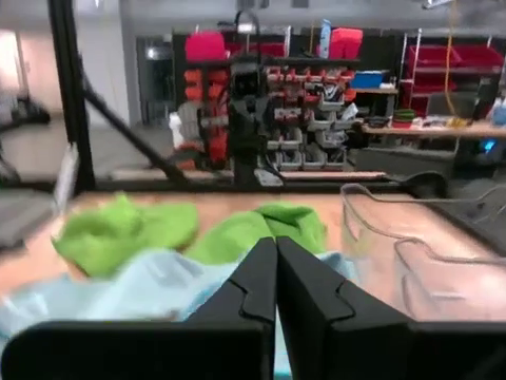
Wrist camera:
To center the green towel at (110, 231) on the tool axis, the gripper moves 0.196 metres left and 0.166 metres down.
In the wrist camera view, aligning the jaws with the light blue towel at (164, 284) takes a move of 0.099 metres left and 0.184 metres down.
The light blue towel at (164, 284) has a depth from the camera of 0.396 metres.
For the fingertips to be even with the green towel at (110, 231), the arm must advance 0.337 metres.
